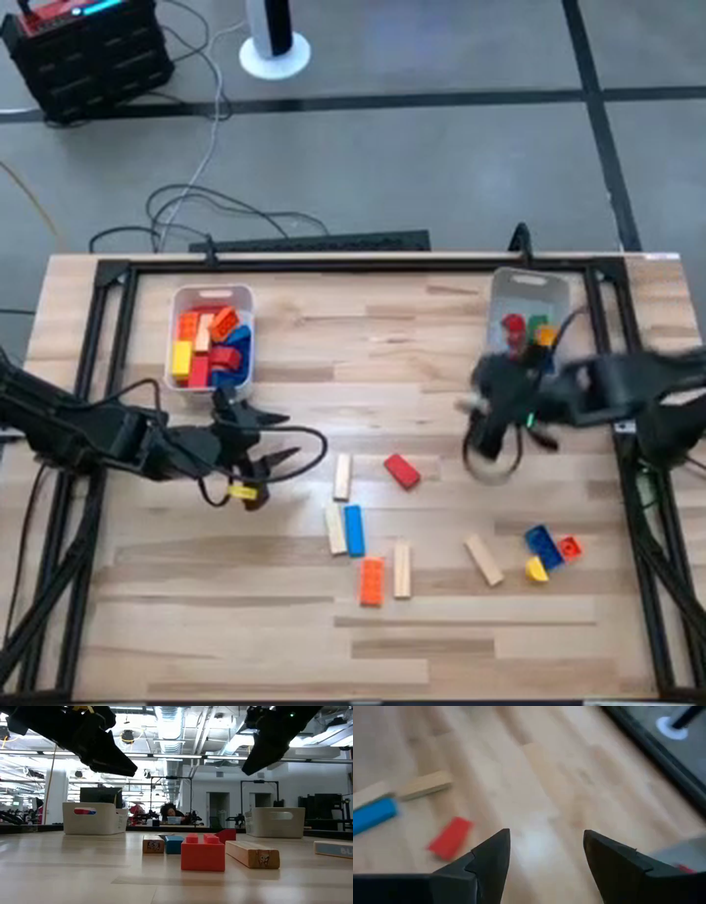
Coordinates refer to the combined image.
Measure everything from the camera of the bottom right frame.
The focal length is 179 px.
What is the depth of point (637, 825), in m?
0.291
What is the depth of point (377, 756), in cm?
29.3
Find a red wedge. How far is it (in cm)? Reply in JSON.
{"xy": [450, 838], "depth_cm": 23.8}
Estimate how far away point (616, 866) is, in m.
0.071
